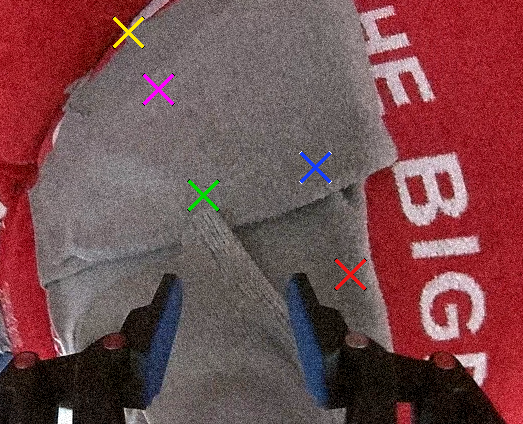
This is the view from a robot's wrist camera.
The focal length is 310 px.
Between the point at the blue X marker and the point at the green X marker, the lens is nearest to the point at the blue X marker.
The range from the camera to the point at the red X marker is 136 mm.
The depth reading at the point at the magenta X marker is 214 mm.
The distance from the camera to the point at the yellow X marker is 246 mm.
